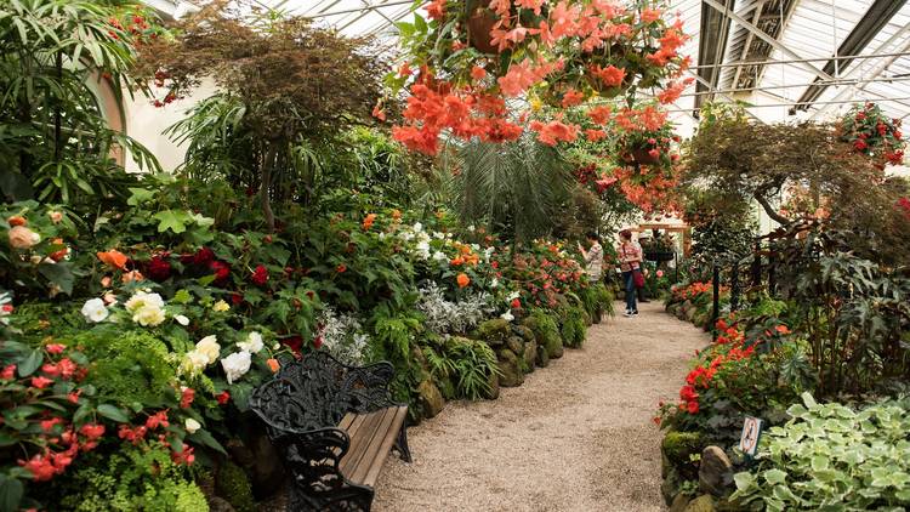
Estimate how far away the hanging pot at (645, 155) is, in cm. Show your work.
Endpoints: (630, 156), (659, 156)
Actual size ~ 19.4 cm
Size in the image = 659 - 630 = 29 px
Focal length ~ 600 px
Depth = focal length * actual size / size in the image = 600 * 19.4 / 29 = 401.4 cm
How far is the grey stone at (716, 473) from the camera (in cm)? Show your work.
Endpoints: (716, 445), (716, 496)
Actual size ~ 19.6 cm
Size in the image = 496 - 445 = 51 px
Depth = focal length * actual size / size in the image = 600 * 19.6 / 51 = 230.6 cm
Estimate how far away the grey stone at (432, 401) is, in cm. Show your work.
Endpoints: (425, 379), (435, 416)
Actual size ~ 24.3 cm
Size in the image = sqrt((435 - 425)**2 + (416 - 379)**2) = 38 px
Depth = focal length * actual size / size in the image = 600 * 24.3 / 38 = 383.7 cm
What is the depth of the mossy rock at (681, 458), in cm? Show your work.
Endpoints: (686, 431), (686, 479)
Actual size ~ 21.4 cm
Size in the image = 479 - 431 = 48 px
Depth = focal length * actual size / size in the image = 600 * 21.4 / 48 = 267.5 cm
